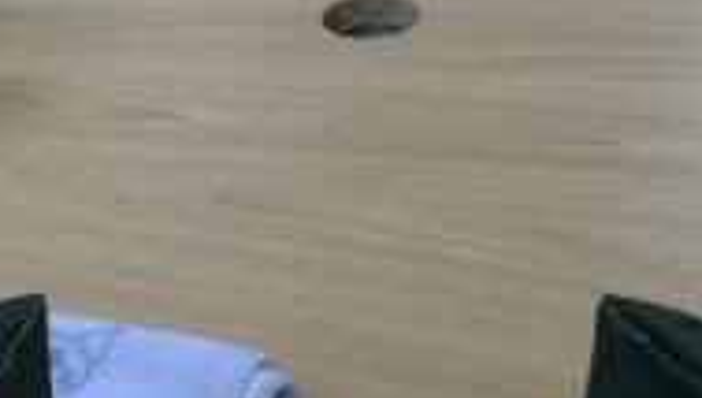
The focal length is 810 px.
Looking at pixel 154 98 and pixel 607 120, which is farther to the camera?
pixel 154 98

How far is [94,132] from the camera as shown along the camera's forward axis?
34.8 centimetres

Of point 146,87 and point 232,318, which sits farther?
point 146,87

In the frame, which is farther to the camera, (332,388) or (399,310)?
(399,310)

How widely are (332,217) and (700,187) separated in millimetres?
128

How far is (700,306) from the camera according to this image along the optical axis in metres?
0.256

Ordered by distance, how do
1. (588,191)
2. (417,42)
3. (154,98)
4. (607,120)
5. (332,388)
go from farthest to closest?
(417,42)
(154,98)
(607,120)
(588,191)
(332,388)

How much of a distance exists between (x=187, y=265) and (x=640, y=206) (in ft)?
0.518

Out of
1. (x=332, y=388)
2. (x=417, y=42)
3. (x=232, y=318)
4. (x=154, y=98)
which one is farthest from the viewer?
(x=417, y=42)

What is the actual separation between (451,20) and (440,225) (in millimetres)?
156

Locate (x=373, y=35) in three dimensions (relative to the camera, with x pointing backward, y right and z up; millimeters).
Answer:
(-405, 9, 78)

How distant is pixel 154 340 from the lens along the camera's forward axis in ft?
0.657

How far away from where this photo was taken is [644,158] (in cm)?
31.6

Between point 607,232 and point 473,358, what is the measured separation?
75 millimetres

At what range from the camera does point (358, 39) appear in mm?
402

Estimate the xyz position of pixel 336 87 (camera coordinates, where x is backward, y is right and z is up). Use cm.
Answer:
(-36.7, -0.8, 4.9)

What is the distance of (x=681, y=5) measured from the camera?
411 mm

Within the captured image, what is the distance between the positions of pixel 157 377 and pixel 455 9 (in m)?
0.283

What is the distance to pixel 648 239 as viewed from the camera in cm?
28.0

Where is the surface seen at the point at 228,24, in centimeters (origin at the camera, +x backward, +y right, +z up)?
(-42.5, -6.4, 8.9)

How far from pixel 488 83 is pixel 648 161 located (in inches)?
3.11

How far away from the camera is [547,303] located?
0.258m

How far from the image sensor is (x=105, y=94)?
373mm
